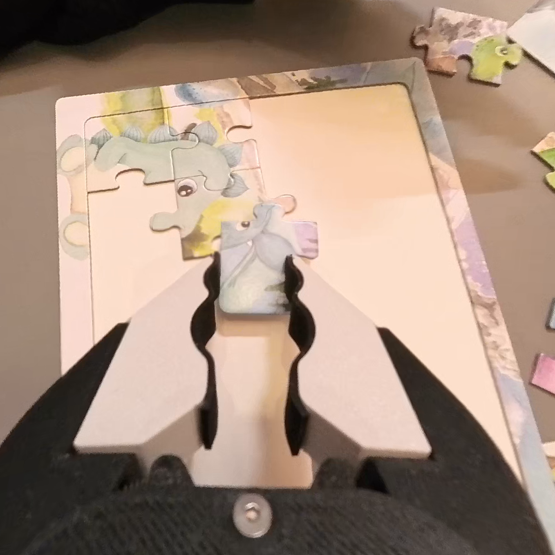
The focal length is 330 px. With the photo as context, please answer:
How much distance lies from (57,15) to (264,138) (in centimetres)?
13.3

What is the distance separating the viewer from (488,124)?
20.2cm

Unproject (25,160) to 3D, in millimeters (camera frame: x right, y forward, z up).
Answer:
(-139, 172, 64)

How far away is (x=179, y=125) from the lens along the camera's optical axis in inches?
7.27

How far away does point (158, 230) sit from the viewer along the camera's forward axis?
169 mm

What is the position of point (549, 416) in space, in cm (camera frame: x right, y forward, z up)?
(12.7, 16.3, -6.6)

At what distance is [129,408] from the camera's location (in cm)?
6.7

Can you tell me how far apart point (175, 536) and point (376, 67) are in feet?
0.78

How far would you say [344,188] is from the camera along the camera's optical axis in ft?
0.60

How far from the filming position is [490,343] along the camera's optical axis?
0.553ft

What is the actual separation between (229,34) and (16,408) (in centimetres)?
23.6

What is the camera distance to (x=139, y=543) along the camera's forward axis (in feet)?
0.14

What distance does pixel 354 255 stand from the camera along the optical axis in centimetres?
17.4

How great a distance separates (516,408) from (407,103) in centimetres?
17.2

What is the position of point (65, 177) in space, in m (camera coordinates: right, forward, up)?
(-0.116, 0.171, 0.054)

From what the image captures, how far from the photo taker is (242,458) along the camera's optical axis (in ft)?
0.48

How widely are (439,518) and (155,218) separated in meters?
0.16
